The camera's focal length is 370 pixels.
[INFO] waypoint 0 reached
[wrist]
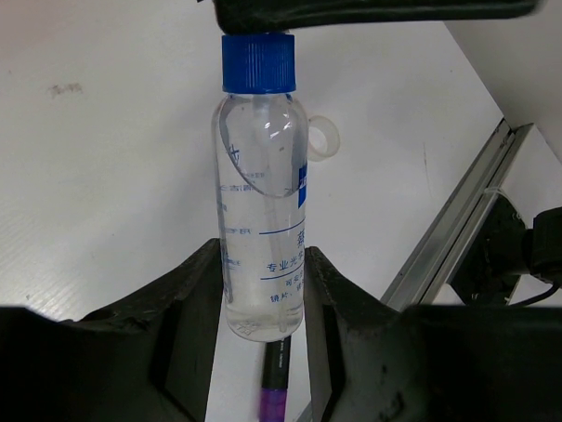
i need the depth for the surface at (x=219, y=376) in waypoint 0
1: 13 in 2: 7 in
1: 13 in
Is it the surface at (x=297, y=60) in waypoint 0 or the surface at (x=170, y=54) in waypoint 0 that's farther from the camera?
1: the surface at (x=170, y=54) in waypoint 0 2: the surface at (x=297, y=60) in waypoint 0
2: the surface at (x=297, y=60) in waypoint 0
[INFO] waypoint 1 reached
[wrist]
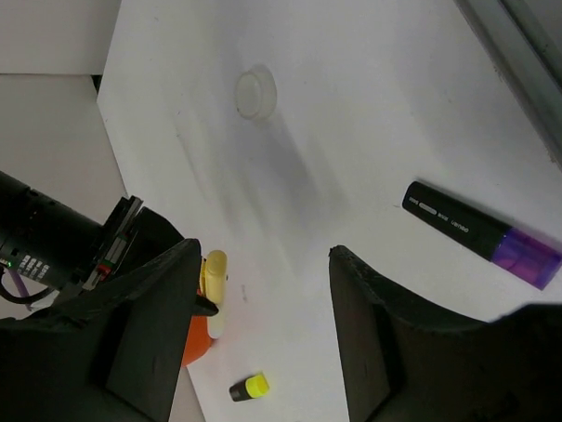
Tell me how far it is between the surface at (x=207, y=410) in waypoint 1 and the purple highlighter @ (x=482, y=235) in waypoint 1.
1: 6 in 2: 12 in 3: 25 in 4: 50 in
3: 25 in
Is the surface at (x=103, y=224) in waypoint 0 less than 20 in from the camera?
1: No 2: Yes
2: Yes
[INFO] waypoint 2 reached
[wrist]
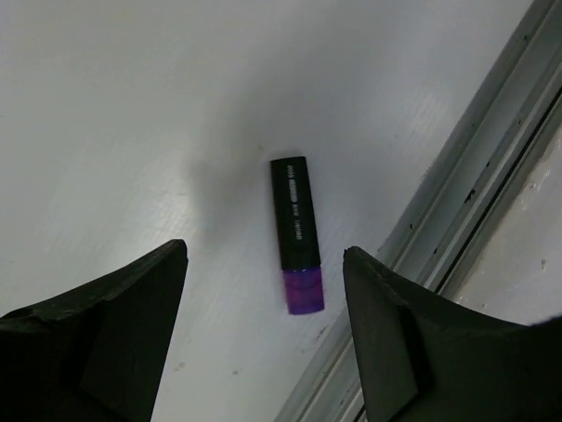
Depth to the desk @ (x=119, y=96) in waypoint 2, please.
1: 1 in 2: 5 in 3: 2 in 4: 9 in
4: 9 in
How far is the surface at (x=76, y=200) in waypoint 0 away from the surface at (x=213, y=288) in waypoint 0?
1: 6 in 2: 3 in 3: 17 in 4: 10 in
4: 10 in
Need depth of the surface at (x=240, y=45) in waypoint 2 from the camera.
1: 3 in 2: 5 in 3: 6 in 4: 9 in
4: 9 in
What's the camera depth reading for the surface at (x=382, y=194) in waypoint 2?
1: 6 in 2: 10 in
2: 10 in
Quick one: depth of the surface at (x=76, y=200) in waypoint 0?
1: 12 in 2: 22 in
1: 12 in
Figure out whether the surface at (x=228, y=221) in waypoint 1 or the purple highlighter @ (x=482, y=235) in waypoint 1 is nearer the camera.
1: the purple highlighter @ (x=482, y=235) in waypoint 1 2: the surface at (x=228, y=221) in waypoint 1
1: the purple highlighter @ (x=482, y=235) in waypoint 1
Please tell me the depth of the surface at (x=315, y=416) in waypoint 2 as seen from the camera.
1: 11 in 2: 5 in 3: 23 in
1: 11 in
